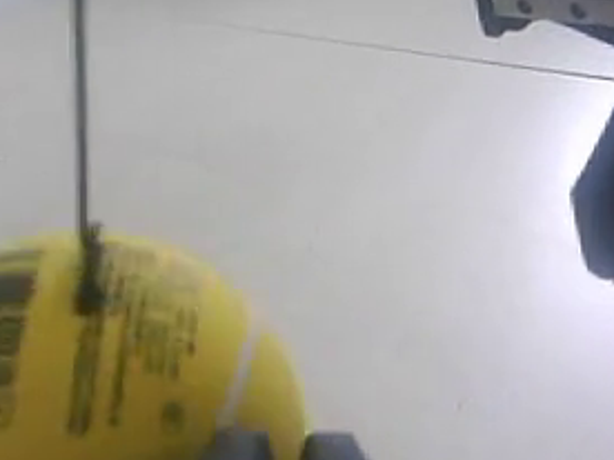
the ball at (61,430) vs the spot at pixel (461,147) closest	ball at (61,430)
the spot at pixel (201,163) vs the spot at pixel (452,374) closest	spot at pixel (452,374)
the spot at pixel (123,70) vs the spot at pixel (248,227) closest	spot at pixel (248,227)
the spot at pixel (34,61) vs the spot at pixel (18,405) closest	spot at pixel (18,405)
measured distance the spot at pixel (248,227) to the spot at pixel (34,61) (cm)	32.2
